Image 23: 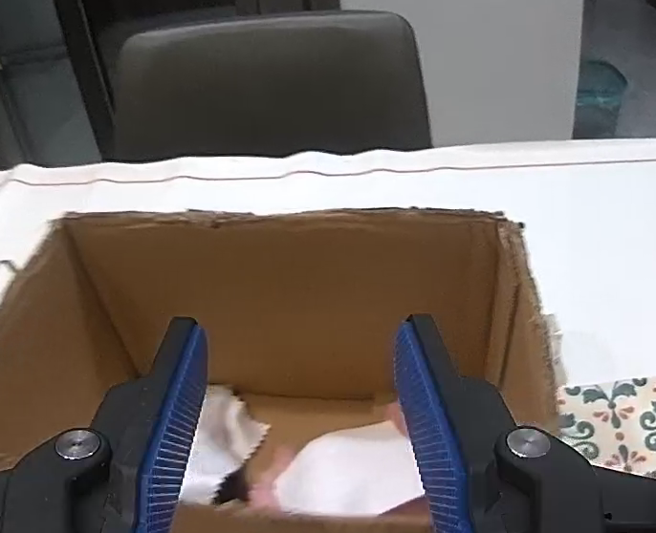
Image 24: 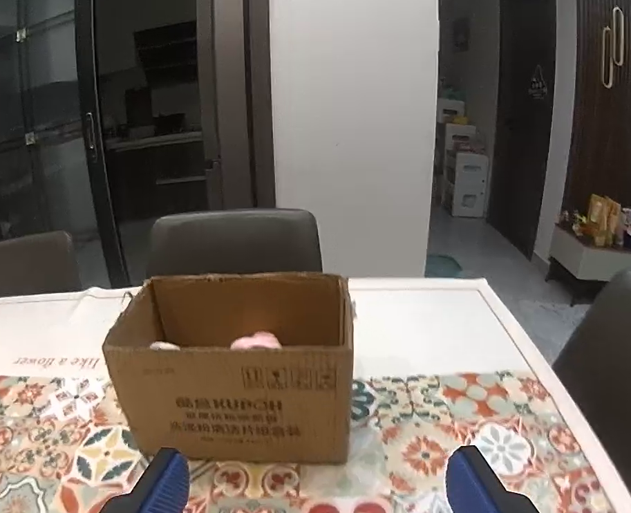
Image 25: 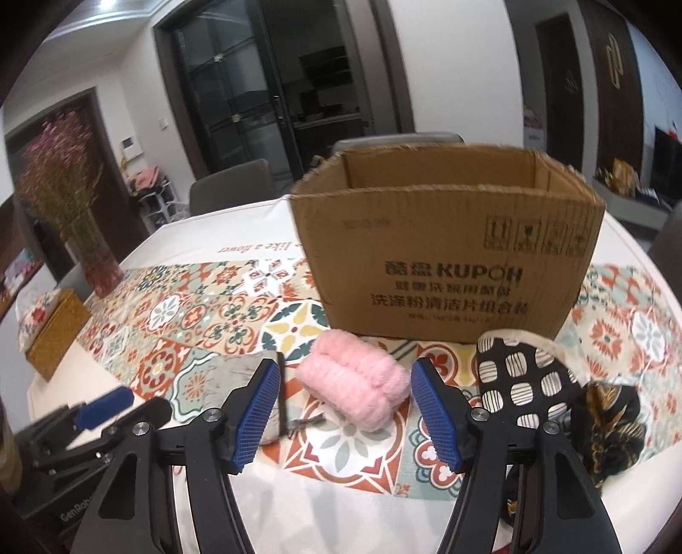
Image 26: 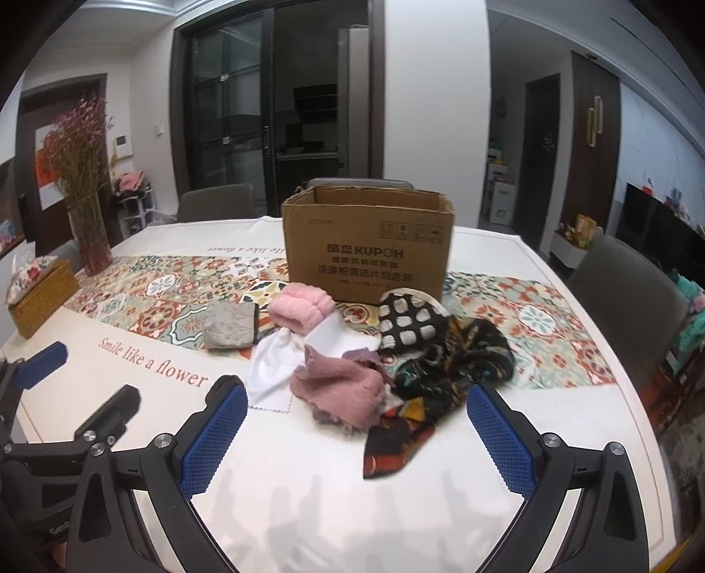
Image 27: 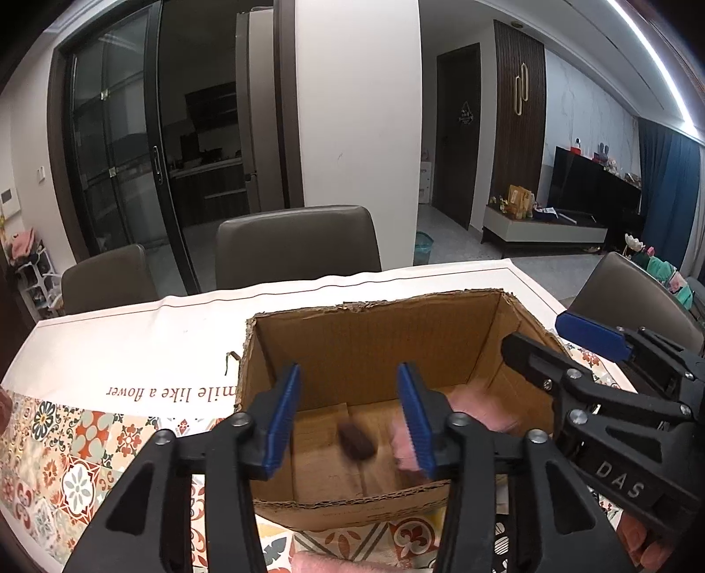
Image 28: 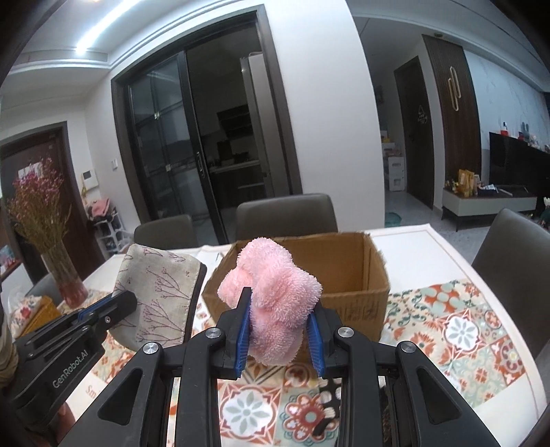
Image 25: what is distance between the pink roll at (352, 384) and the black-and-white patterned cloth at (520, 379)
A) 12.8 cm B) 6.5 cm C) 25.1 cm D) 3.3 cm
A
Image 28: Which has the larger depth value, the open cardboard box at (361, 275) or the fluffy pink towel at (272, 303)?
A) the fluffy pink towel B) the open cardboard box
B
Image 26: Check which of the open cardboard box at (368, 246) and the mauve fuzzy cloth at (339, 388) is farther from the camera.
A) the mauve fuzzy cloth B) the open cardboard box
B
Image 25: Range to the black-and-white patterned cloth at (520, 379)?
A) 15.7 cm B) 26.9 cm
A
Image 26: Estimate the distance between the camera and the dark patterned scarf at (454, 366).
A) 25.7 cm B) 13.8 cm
A
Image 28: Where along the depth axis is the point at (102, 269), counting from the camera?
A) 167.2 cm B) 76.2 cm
B
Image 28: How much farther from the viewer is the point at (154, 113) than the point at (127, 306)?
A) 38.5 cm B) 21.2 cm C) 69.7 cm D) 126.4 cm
D
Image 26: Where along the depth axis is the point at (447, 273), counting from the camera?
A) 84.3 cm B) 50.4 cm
B
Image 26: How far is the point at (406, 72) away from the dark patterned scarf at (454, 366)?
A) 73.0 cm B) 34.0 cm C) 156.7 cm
C
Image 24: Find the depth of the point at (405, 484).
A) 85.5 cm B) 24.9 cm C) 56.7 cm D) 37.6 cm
D
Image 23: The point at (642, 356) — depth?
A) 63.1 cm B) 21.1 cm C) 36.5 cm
C
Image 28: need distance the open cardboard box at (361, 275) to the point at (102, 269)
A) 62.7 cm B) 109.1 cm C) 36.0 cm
B
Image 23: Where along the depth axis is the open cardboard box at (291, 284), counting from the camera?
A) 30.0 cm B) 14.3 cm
A
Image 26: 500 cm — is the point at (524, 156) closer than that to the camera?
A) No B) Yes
B
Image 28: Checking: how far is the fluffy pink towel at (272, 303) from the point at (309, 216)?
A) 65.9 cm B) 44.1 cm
A
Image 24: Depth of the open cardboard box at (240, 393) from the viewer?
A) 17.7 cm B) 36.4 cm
B
